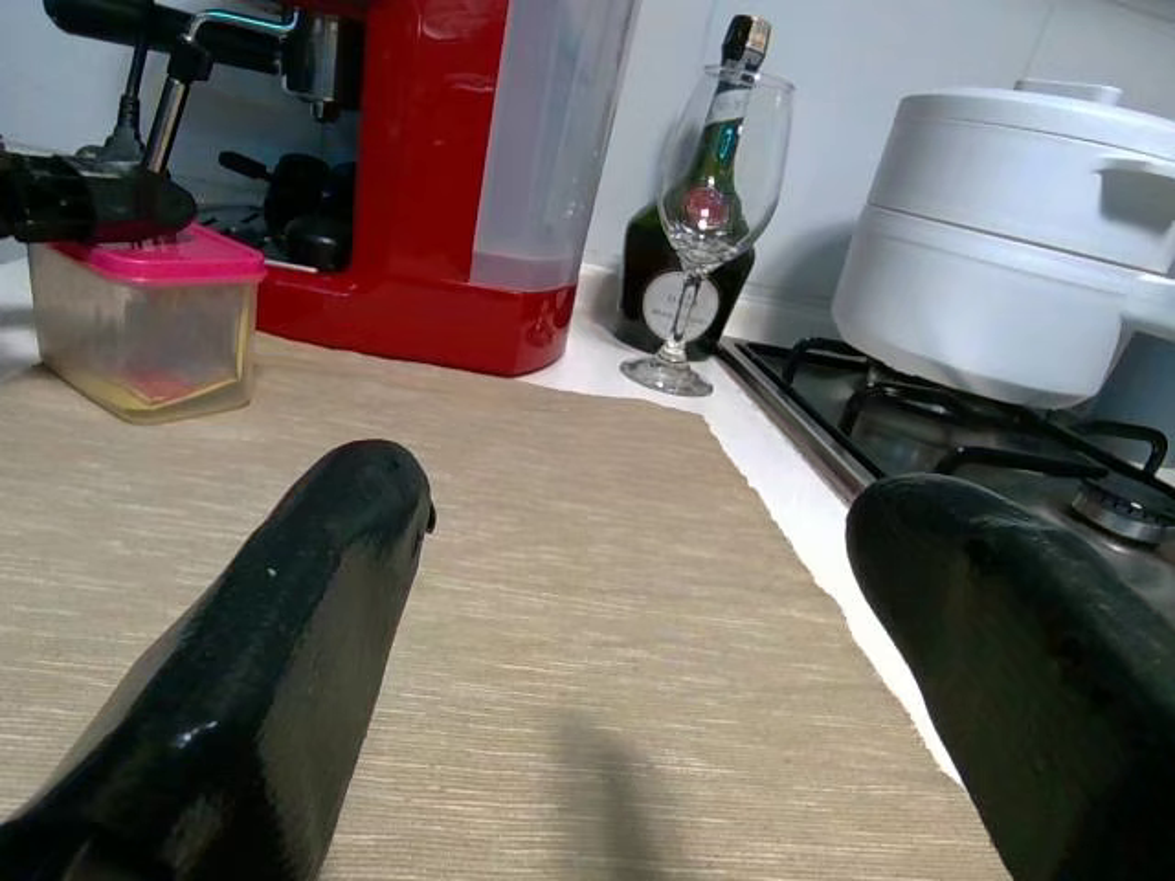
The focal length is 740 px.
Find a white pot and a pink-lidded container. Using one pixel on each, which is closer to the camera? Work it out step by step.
White pot: pixel (981, 312), depth ≈ 46.4 cm
Pink-lidded container: pixel (144, 322), depth ≈ 28.0 cm
Comparison: 28.0 < 46.4
Answer: pink-lidded container
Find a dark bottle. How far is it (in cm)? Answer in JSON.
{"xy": [650, 276], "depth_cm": 56.5}
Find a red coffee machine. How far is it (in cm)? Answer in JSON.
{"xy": [487, 96], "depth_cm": 39.0}
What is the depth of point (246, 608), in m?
0.062
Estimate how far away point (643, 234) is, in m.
0.567
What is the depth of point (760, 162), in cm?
47.2
